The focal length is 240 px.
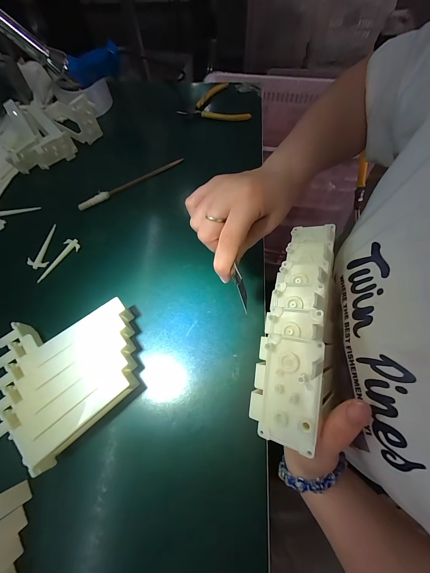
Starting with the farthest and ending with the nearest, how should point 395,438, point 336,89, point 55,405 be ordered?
point 336,89, point 55,405, point 395,438

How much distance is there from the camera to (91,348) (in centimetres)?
28.3

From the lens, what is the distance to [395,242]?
20.6 cm

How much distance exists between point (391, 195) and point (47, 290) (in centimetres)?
45.3

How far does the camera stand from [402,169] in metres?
0.222

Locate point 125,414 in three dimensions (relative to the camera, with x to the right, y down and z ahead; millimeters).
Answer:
(-114, 161, 297)

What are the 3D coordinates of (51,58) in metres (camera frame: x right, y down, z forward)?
(-0.311, -0.430, 0.460)

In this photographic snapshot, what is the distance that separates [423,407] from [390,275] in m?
0.097

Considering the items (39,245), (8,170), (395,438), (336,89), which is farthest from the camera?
(8,170)

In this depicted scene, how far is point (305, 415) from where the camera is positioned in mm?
168

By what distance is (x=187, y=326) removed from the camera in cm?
34.4

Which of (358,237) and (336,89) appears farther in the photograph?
(336,89)

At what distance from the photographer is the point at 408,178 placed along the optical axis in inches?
8.36

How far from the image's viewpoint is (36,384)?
0.265 metres

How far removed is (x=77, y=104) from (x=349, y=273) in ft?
1.753

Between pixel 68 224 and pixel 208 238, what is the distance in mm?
315

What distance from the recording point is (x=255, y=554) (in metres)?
0.264

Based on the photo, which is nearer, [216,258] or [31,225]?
[216,258]

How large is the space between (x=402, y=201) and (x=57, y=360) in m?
0.384

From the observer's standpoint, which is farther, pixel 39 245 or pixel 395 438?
pixel 39 245

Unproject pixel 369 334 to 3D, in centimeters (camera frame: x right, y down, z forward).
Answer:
(12.9, 4.1, 20.6)

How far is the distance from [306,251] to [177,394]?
232 millimetres

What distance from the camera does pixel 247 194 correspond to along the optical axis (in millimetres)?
207
